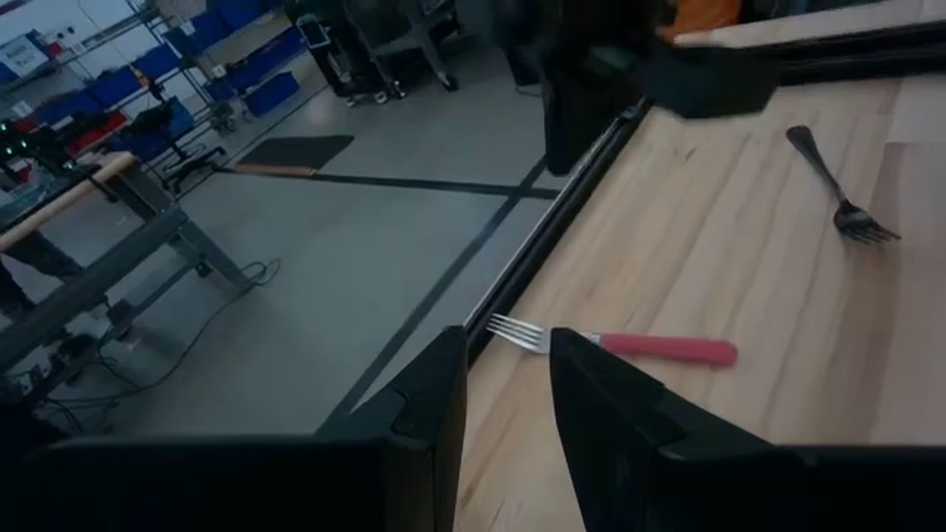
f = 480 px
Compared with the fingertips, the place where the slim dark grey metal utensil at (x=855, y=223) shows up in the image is higher.
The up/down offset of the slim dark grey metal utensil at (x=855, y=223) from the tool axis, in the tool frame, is 1.5 inches down.
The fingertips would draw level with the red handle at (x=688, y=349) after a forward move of 8.5 inches.
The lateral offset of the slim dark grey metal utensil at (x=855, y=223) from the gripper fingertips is 11.3 inches right.
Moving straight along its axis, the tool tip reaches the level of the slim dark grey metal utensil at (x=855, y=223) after 10.6 inches.
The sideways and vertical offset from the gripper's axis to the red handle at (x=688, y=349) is 5.8 inches right and 4.7 inches down.
